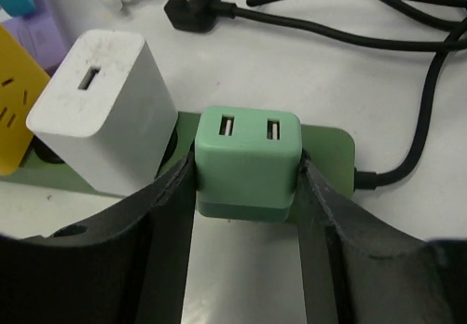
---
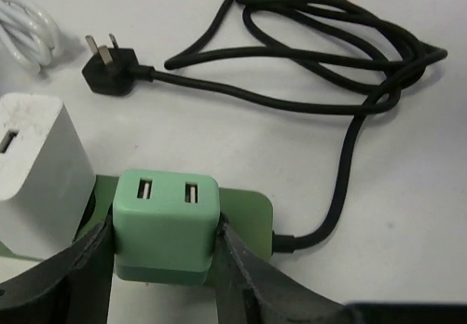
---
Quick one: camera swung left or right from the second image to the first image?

left

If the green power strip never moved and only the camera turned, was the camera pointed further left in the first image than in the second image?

yes

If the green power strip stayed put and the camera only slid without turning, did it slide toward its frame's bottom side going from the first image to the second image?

no

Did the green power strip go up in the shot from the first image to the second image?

no

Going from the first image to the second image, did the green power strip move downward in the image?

yes

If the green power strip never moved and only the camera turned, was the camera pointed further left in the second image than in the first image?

no

